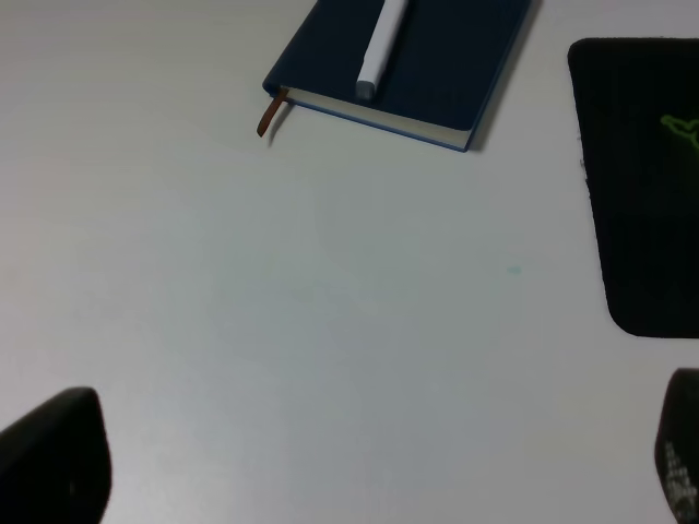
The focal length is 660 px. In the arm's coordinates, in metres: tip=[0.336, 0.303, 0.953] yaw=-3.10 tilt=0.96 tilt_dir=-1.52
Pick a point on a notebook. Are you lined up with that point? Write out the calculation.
Notebook: at (452, 44)
Spot straight below the gripper: below the picture
Offset right in the picture ≈ 0.068 m
Offset up in the picture ≈ 0.353 m
Picture right, in the arm's axes = (cos(yaw), sin(yaw)) = (cos(-3.10), sin(-3.10)) = (-0.999, -0.042)
Picture up, in the arm's axes = (-sin(yaw), cos(yaw)) = (0.042, -0.999)
Move = offset right · picture right + offset up · picture up = 0.068 · (-0.999, -0.042) + 0.353 · (0.042, -0.999) = (-0.053, -0.356) m
Goal = tip + move = (0.336, 0.303) + (-0.053, -0.356) = (0.283, -0.053) m
Length of the move = √((-0.053)² + (-0.356)²) = 0.360 m
Lined up (within 0.02 m)? 0.360 ≥ 0.02, so no
